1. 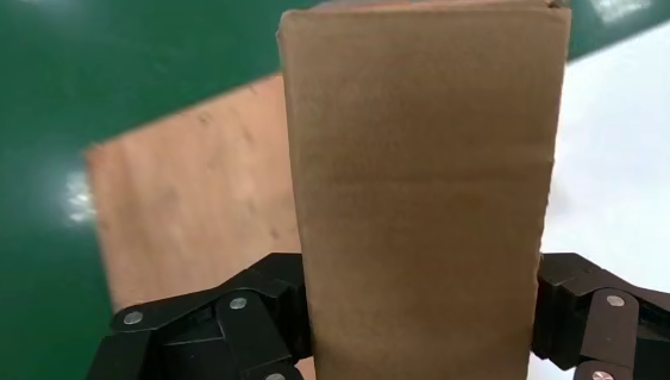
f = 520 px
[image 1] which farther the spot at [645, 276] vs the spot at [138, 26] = the spot at [138, 26]
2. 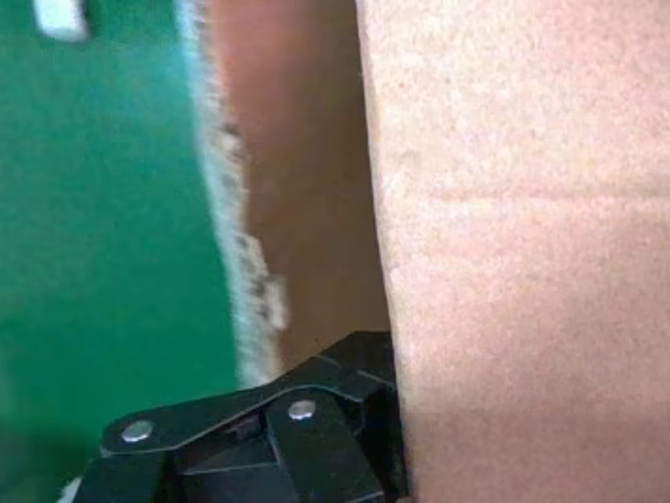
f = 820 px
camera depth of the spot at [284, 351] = 27 cm
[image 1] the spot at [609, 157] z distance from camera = 53 cm
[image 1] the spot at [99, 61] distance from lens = 65 cm
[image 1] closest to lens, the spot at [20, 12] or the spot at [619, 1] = the spot at [619, 1]
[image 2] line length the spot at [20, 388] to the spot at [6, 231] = 29 cm
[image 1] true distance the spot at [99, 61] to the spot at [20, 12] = 12 cm
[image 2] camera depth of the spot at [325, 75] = 29 cm
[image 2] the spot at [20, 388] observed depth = 146 cm
